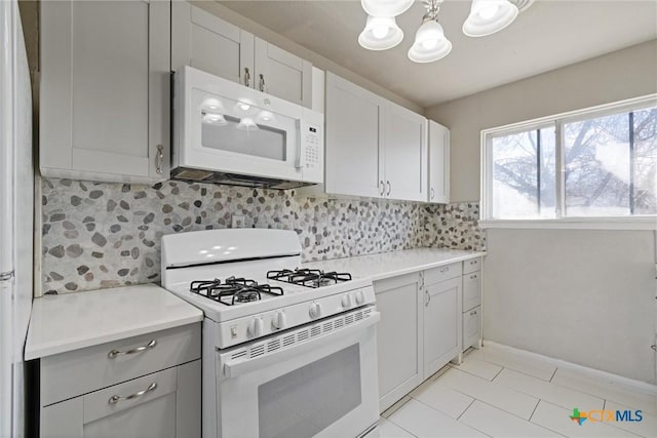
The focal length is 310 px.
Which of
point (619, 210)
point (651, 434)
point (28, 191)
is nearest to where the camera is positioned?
point (28, 191)

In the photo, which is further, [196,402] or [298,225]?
[298,225]

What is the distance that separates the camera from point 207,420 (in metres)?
1.10

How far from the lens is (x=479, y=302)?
2.94 metres

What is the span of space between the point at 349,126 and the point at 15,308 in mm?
1842

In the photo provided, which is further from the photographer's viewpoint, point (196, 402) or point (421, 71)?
point (421, 71)

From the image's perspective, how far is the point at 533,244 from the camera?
2.70 metres

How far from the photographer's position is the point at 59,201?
134cm

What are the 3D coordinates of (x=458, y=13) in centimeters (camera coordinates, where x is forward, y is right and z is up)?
(188, 78, 123)

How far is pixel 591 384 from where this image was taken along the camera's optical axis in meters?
2.30

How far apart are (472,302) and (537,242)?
74cm

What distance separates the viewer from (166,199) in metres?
1.63

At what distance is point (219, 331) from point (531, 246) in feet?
8.83

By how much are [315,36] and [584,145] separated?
2283 millimetres

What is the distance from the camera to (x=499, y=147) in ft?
9.96

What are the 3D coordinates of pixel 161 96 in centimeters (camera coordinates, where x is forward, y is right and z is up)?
(136, -72, 53)

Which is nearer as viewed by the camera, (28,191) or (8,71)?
(8,71)

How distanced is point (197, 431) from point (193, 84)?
1.34 m

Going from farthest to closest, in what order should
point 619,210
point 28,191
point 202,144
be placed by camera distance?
1. point 619,210
2. point 202,144
3. point 28,191

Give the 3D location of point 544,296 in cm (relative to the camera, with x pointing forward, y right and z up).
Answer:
(265, 182, -66)

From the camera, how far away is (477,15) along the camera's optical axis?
1354 millimetres

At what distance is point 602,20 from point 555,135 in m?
0.93

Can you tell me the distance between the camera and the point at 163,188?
162 cm
